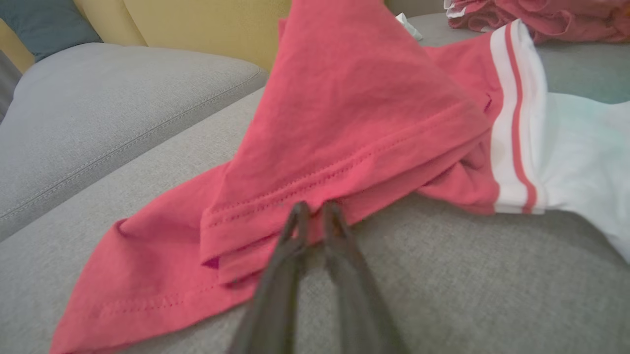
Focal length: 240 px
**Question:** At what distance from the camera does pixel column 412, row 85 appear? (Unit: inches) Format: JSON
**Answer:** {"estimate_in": 4.0}

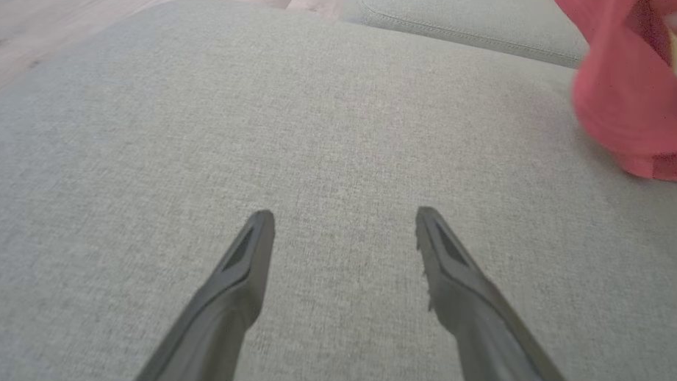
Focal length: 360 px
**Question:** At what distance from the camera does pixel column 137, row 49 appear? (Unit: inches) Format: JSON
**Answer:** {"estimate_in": 11.8}

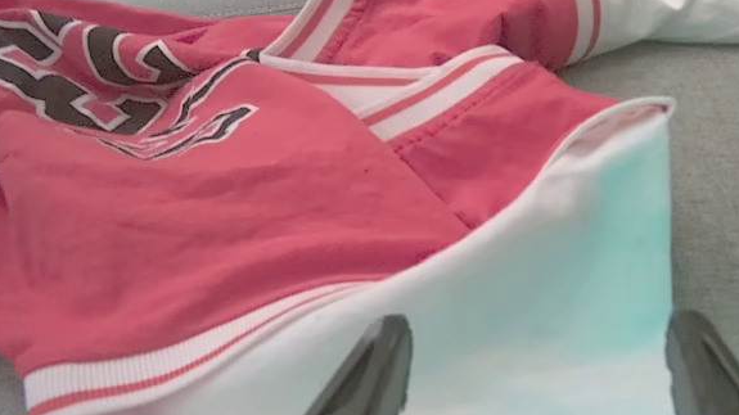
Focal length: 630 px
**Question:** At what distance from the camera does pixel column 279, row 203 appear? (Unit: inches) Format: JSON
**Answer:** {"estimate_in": 6.9}

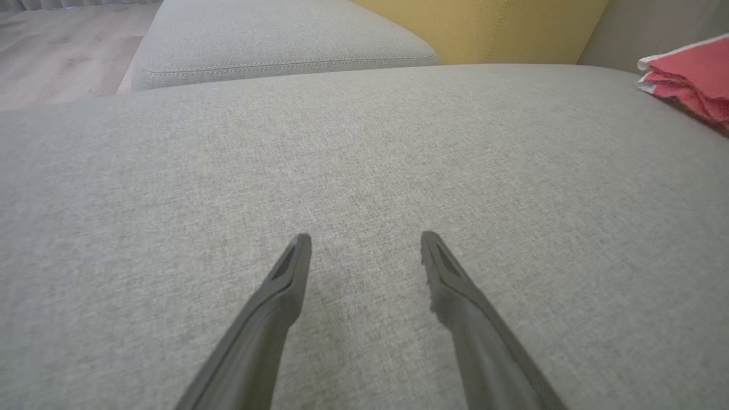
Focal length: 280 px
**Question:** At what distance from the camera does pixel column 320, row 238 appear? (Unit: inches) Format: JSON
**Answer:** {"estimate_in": 4.7}

